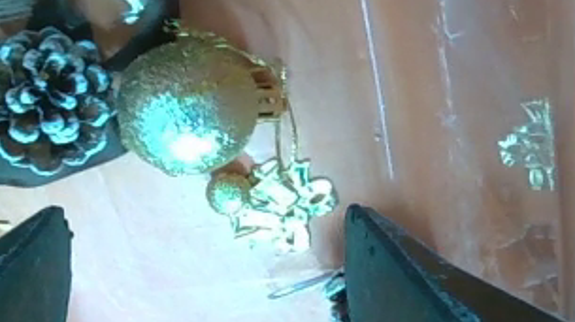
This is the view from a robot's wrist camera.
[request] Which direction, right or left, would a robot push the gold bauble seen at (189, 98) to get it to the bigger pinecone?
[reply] left
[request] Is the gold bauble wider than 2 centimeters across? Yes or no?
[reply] yes
